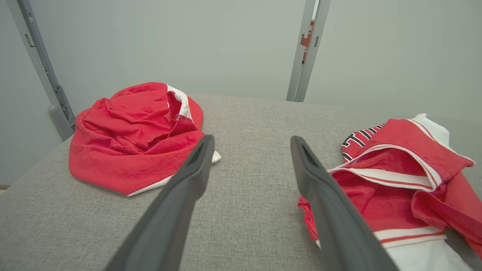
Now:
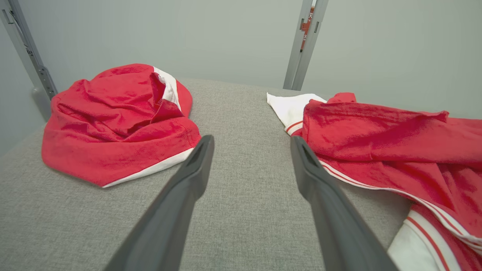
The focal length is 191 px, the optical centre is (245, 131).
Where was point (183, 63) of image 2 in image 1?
[191, 79]
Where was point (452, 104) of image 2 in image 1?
[454, 109]
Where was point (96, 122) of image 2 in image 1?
[118, 137]
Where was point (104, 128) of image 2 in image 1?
[126, 142]
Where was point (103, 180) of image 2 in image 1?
[127, 189]
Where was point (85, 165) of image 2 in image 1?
[111, 175]
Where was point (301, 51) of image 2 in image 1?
[303, 62]
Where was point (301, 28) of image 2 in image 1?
[301, 43]
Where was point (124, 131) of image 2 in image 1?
[145, 145]
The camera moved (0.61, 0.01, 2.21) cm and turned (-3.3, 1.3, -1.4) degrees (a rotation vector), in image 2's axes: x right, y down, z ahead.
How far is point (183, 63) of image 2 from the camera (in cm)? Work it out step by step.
In image 1: (191, 79)
Lens distortion: small
Without the rotation = (191, 79) rotated by (3.3, -1.3, 1.4) degrees = (187, 65)
Shift in x = 187 − 183 = 4 px, too small to triangulate
Depth ≈ 71.6 cm
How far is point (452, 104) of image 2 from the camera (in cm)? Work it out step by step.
In image 1: (454, 109)
Lens distortion: too large to triangulate
Depth ≈ 79.5 cm
